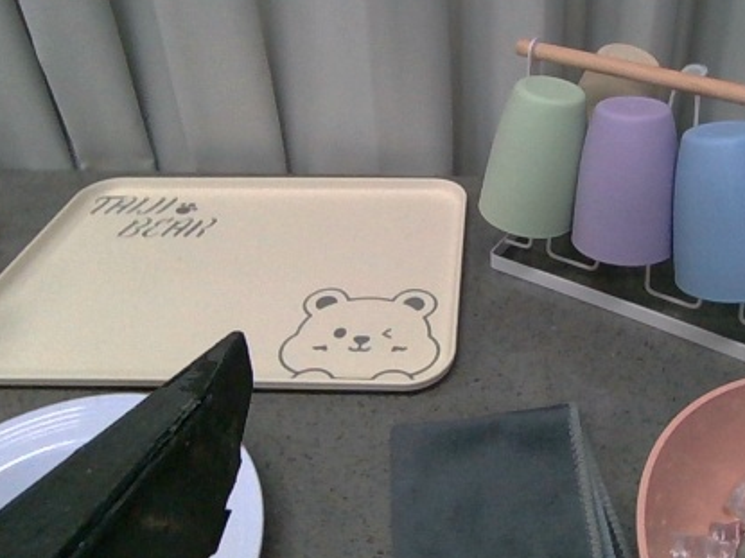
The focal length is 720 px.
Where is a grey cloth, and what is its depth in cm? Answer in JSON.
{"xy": [503, 521], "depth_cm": 39.6}
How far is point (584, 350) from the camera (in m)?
0.525
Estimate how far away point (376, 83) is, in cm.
69.1
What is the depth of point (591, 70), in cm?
55.0
